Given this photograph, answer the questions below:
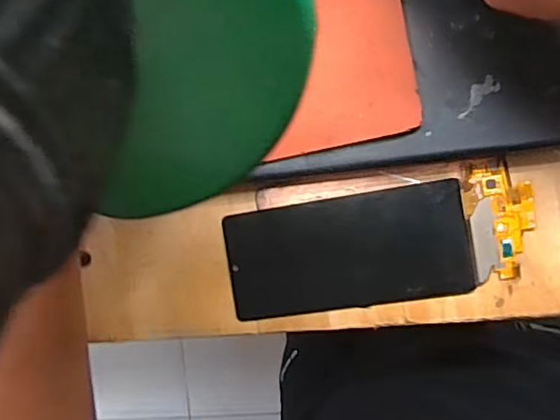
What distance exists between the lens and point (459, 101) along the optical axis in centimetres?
32.2

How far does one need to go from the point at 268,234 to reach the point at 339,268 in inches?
2.06

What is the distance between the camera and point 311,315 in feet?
1.199

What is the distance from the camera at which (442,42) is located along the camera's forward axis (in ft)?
1.057

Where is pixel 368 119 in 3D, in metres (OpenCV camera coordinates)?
(0.051, -0.052, 0.327)

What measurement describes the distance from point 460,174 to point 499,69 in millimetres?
64

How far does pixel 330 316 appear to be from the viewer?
1.193 feet

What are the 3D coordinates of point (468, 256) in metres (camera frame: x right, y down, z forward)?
(0.114, 0.028, 0.339)

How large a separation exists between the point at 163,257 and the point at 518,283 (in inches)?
8.91

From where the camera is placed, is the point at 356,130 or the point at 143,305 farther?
the point at 143,305

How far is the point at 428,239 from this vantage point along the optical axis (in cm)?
34.4

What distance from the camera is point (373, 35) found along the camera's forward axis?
32.4 cm

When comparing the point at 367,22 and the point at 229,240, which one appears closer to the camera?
the point at 367,22

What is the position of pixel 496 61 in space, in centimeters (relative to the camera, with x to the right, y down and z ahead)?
(12.2, -8.4, 31.7)

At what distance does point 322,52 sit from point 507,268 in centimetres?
16.8

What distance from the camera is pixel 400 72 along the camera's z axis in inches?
12.74

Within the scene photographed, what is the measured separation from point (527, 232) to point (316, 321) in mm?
141

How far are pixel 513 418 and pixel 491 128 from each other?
0.553 feet

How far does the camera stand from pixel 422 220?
34.4cm

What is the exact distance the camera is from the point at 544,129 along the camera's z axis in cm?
31.7

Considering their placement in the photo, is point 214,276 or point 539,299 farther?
point 214,276
